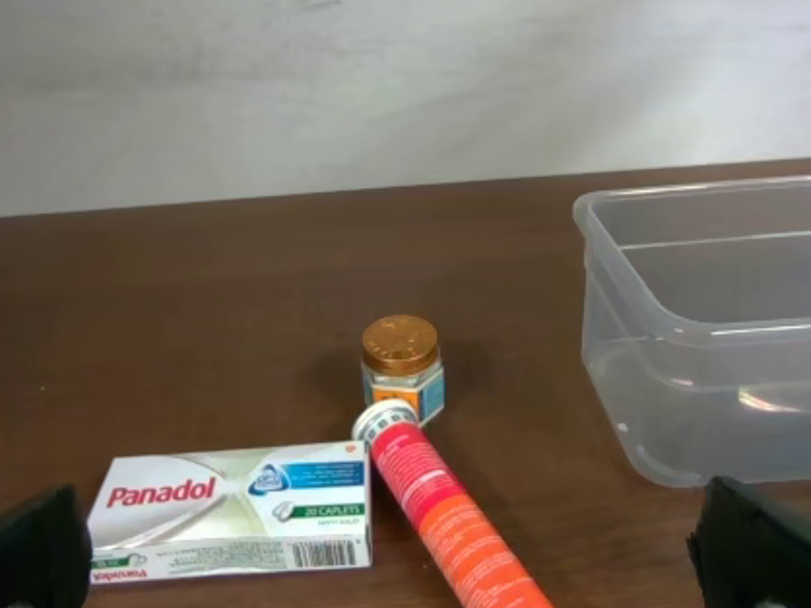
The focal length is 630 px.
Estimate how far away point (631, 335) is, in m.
0.258
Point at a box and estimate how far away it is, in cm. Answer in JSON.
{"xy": [243, 511], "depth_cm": 26.5}
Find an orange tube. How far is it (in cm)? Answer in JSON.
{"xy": [406, 449], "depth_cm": 28.6}
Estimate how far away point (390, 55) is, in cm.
56.3
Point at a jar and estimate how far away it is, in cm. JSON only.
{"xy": [402, 360], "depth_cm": 31.5}
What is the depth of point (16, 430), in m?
0.361
